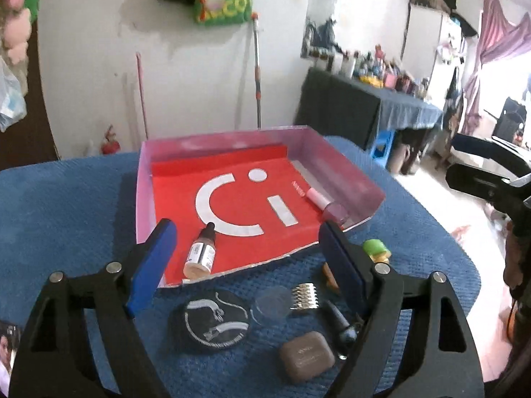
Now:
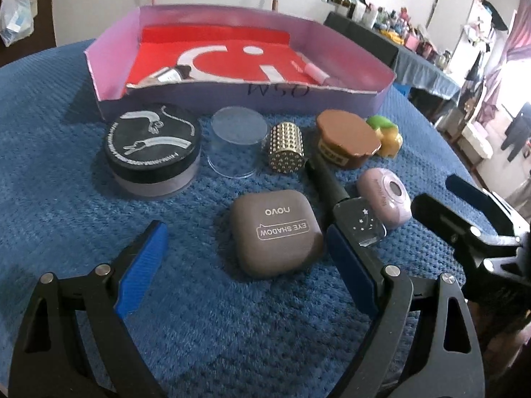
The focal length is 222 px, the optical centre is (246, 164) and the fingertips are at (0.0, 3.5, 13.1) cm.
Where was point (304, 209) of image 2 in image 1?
[322, 344]
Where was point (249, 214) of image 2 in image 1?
[289, 354]
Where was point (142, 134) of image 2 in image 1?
[212, 322]
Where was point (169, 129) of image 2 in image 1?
[229, 314]
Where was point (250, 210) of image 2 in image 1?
[289, 352]
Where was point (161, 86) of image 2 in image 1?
[211, 279]
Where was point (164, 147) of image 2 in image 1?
[232, 331]
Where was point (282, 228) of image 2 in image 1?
[310, 358]
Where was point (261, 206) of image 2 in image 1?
[295, 348]
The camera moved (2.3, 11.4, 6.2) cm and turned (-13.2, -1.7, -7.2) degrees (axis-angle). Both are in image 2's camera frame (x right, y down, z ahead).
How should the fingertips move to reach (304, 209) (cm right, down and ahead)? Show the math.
In image 1: (322, 344)
Lens distortion: too large to triangulate
Depth by eye ≈ 12.1 cm
Right of the camera ≈ 3.3 cm
Down from the camera ≈ 2.6 cm
Offset = (right, down, depth) − fingertips = (3.3, 2.6, 12.1) − (0.0, 3.5, 13.1) = (3.3, -0.9, -1.0) cm
Is that point where the fingertips would close? maybe
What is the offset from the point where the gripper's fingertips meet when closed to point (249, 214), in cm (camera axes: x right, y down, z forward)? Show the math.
In image 1: (289, 354)
Lens distortion: too large to triangulate
Depth by eye ≈ 11.4 cm
Right of the camera = (x − centre x) × depth / focal length = (249 − 246) × 11.4 / 222 = 0.2 cm
Down from the camera = (y − centre y) × depth / focal length = (214 − 164) × 11.4 / 222 = 2.6 cm
Offset = (right, down, depth) − fingertips = (0.2, 2.6, 11.4) − (0.0, 3.5, 13.1) = (0.2, -0.9, -1.7) cm
Is that point where the fingertips would close? maybe
